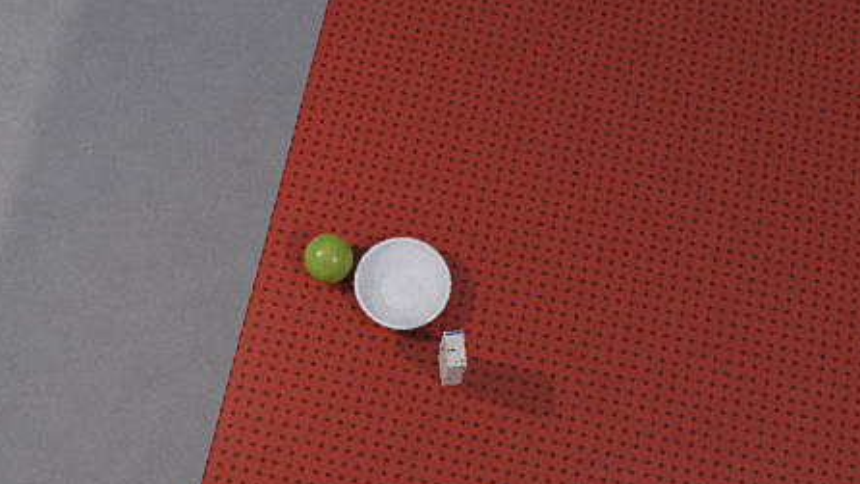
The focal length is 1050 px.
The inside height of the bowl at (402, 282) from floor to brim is 1.9 centimeters.
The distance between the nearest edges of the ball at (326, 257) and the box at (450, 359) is 10.4 centimeters.
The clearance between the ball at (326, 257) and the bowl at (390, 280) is 0.5 centimeters.
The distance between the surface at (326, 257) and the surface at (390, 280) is 6.9 centimeters.
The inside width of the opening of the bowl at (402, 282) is 7.8 centimeters.
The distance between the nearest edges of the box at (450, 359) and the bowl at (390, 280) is 2.3 centimeters.
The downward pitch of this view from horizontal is 69°.
